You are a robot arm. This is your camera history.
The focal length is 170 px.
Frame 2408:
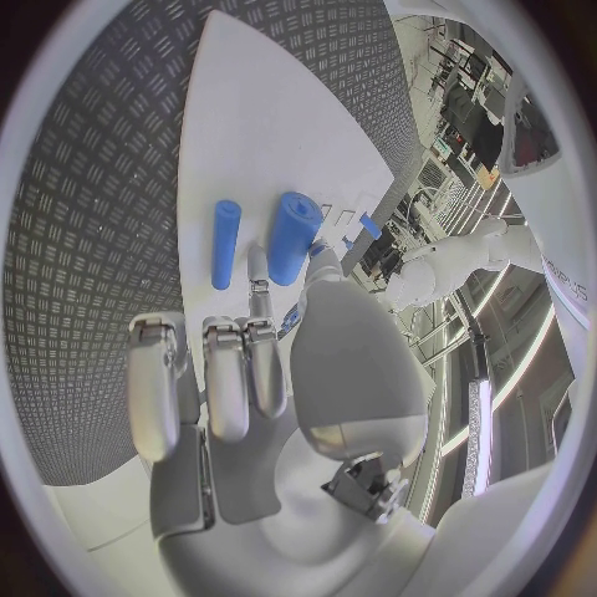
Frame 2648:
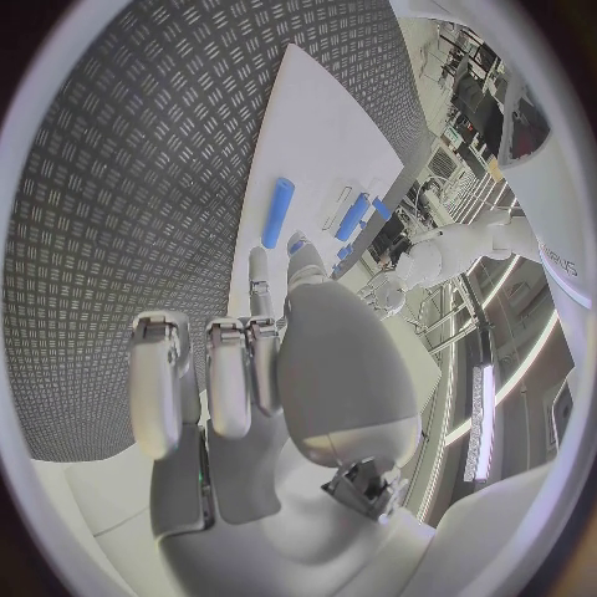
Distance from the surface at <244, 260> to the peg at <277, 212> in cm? roughly 6.0 cm
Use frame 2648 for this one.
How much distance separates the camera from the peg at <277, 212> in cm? roughly 12.2 cm
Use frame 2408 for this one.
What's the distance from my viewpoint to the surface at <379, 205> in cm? roughly 36.5 cm
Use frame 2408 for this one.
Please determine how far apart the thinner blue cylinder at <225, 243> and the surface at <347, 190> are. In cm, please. roughly 16.5 cm
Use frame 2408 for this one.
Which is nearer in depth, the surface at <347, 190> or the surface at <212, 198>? the surface at <212, 198>
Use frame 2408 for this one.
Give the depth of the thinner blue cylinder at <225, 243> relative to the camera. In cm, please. roughly 8.8 cm
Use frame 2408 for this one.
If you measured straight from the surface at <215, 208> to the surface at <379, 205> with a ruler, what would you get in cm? roughly 41.4 cm
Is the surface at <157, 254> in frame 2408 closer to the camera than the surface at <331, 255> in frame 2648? yes
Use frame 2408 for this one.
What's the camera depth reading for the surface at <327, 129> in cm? roughly 9.9 cm
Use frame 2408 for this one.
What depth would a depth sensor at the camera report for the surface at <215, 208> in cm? roughly 8.0 cm
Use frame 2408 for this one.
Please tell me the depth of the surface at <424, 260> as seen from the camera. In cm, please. roughly 32.7 cm
